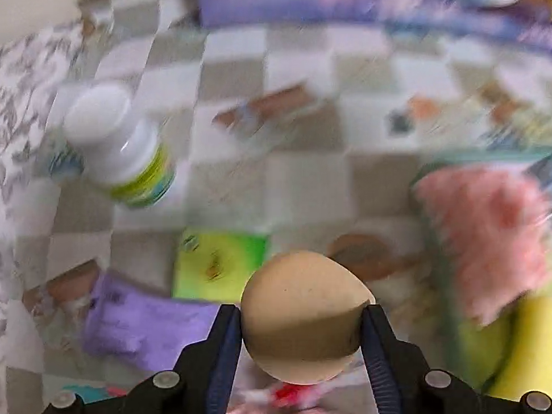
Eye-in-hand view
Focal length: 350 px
Suppose the round beige powder puff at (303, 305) slid a tiny bit right within the picture. Would its on-screen distance from the purple sachet at (145, 330) grow? yes
If the image were rotated 90 degrees clockwise, would the round beige powder puff be above or below the purple sachet at (145, 330)? below
